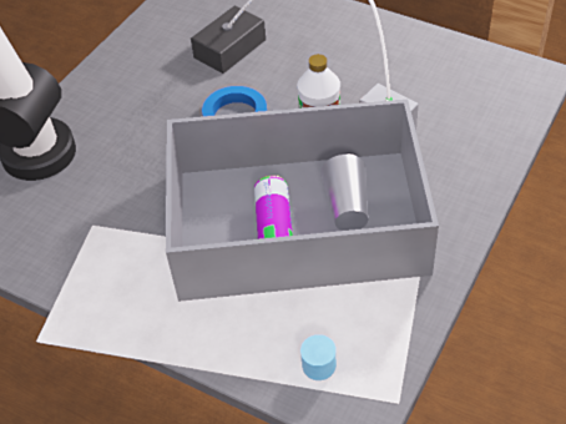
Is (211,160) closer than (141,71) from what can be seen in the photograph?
Yes

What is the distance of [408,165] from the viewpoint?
4.642 ft

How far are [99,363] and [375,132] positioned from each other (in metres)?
1.230

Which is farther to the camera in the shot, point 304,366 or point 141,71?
point 141,71

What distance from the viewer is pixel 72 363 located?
2368 millimetres

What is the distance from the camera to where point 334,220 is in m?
1.350

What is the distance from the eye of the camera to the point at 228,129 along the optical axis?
4.636 feet

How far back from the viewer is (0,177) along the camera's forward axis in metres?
1.505

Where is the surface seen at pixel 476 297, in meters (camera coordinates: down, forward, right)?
(0.235, 2.420, 0.533)

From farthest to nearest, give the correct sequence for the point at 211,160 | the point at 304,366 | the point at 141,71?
the point at 141,71, the point at 211,160, the point at 304,366

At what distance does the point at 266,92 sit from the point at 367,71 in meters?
0.191

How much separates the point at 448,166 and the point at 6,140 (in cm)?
71.2

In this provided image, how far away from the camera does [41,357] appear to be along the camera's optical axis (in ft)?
7.827

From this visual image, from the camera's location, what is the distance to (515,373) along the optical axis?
2.265m

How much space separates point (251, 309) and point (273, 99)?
0.448 meters

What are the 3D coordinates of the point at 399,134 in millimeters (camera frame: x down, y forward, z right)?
(-128, 1450, 191)

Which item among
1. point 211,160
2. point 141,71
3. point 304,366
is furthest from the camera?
point 141,71

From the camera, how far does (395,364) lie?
123.5 centimetres

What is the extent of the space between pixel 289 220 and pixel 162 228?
8.17 inches

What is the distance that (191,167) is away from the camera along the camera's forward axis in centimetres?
147.5

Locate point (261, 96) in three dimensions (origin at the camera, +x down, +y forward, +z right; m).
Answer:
(-0.202, 1.563, -0.038)

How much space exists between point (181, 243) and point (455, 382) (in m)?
1.139

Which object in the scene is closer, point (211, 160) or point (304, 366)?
point (304, 366)
